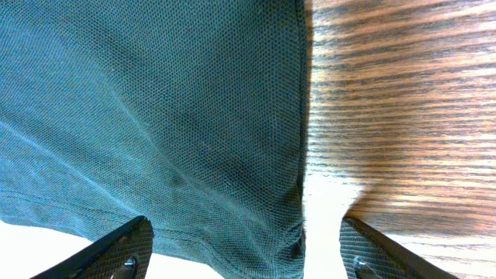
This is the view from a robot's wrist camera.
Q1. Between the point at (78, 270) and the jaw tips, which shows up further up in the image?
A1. the jaw tips

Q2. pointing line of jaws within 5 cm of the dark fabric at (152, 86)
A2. no

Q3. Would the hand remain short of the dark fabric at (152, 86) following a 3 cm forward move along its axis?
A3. no

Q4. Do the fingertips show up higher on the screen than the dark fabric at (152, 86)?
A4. no

